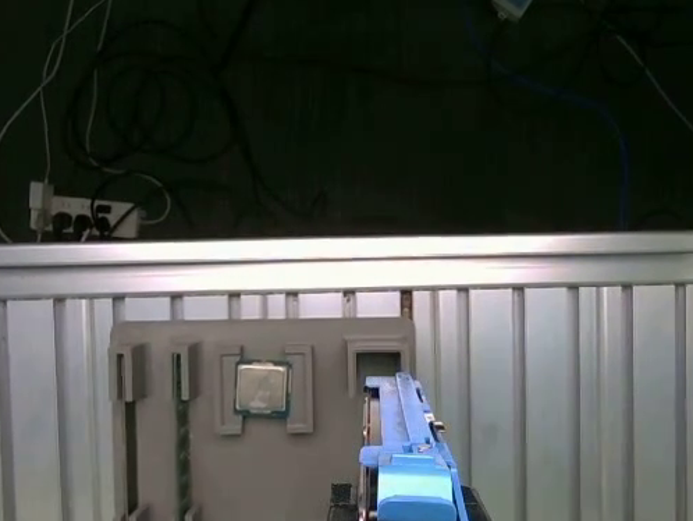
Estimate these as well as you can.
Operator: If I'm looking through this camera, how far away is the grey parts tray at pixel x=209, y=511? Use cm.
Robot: 36.9 cm
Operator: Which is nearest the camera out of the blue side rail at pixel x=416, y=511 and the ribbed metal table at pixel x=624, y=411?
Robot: the blue side rail
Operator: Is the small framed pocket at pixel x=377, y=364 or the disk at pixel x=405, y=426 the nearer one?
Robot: the disk
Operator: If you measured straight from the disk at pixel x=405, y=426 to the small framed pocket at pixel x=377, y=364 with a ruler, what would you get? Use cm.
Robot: 21.1 cm
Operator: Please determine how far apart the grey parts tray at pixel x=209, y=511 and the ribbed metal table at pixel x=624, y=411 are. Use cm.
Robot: 30.0 cm
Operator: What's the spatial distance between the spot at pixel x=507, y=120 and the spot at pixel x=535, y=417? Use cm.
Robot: 97.3 cm
